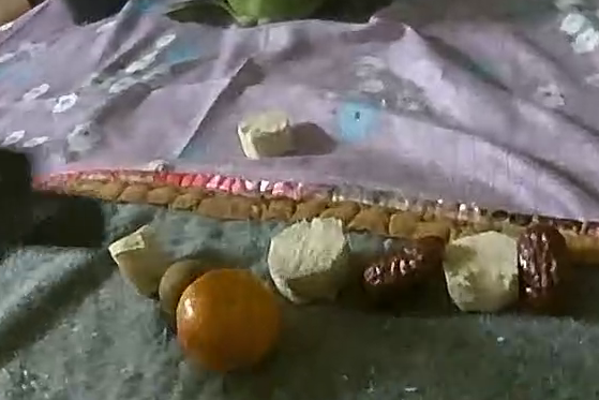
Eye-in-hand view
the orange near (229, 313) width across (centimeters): 3.2
